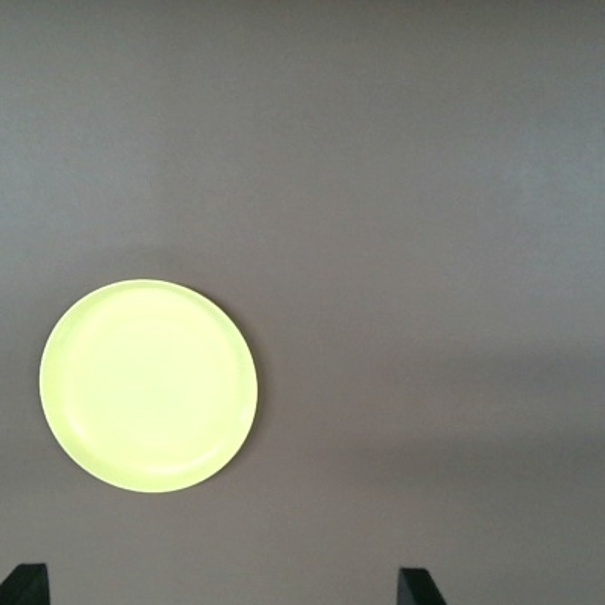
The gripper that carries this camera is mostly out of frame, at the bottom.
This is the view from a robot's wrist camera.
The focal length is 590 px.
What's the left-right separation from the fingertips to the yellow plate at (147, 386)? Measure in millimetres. left 92 mm
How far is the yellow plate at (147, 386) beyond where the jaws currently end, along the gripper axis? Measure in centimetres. 35.3 cm
